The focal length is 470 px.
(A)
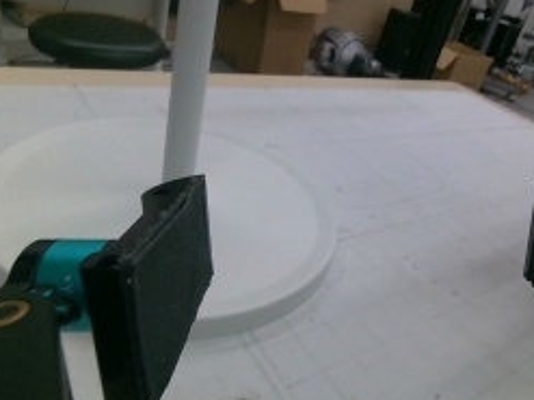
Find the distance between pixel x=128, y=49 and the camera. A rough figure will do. Roughly 1.15 m.
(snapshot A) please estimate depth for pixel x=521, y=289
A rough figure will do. The camera is 0.30 m from pixel x=521, y=289.
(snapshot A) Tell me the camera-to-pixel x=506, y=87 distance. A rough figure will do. Looks like 3.35 m.
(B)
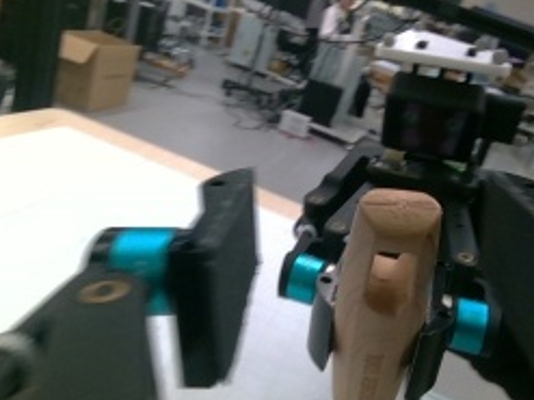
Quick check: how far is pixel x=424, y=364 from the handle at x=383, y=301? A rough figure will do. Close to 0.03 m.
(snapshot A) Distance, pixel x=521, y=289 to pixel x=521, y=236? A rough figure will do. roughly 0.08 m
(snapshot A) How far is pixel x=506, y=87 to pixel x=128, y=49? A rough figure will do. Close to 3.12 m.
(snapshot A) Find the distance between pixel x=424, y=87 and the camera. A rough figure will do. I'd estimate 0.71 m.
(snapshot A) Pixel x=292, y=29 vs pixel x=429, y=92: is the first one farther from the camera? yes
